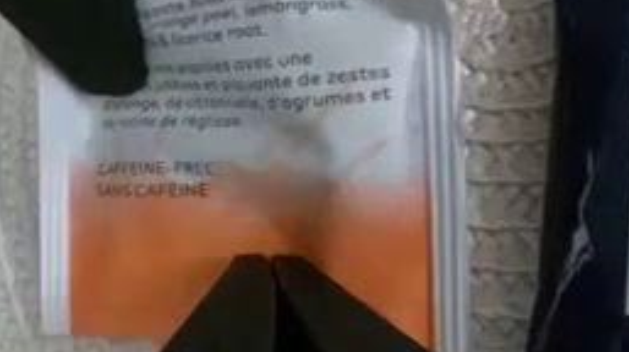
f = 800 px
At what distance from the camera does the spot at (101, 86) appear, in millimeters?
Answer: About 111 millimeters from the camera.
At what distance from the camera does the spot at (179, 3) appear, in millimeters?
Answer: About 107 millimeters from the camera.
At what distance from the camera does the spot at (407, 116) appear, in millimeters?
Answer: About 102 millimeters from the camera.
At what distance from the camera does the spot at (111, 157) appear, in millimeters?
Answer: About 111 millimeters from the camera.
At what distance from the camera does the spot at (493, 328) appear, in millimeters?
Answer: About 98 millimeters from the camera.
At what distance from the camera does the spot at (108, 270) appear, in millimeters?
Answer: About 110 millimeters from the camera.
